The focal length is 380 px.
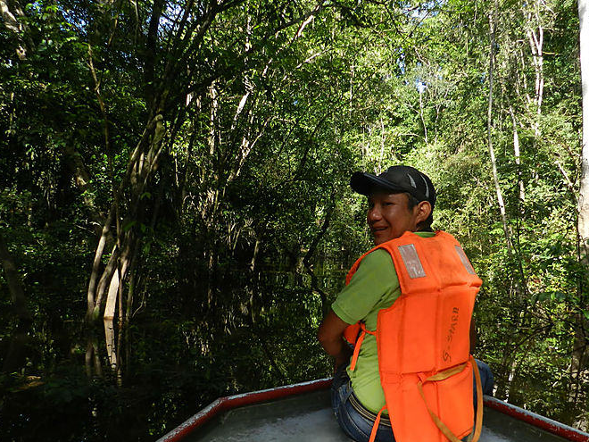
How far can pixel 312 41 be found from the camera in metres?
11.6

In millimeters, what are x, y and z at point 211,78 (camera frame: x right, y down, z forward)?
(-1303, -2246, 6359)

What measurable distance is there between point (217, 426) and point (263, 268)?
1541 cm

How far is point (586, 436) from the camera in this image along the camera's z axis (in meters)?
2.18

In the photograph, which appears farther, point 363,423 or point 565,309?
point 565,309

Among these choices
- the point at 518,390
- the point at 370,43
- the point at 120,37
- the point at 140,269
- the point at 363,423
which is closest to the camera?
the point at 363,423

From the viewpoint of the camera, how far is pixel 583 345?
5.94 meters

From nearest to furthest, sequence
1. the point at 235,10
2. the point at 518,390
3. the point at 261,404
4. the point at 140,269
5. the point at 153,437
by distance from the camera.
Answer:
the point at 261,404, the point at 153,437, the point at 518,390, the point at 140,269, the point at 235,10

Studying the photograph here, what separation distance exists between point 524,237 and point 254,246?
9.38m

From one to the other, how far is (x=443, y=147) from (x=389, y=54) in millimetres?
6788

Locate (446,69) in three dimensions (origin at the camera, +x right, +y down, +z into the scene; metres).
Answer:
(6.78, -6.67, 17.04)

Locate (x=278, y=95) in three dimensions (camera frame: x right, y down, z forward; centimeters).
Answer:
(-43, -369, 1176)

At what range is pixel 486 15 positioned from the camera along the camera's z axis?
36.5 ft

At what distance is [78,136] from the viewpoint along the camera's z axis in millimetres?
7005

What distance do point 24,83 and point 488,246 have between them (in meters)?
13.5

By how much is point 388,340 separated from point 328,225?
51.0 ft

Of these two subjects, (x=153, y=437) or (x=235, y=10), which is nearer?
(x=153, y=437)

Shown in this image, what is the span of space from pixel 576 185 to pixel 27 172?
16.9 m

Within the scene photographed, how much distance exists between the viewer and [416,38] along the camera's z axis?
11.5 meters

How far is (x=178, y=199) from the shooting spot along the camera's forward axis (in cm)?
920

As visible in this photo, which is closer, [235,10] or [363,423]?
[363,423]

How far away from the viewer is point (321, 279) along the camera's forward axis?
15.2 meters

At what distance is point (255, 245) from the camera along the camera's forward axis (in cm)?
1476
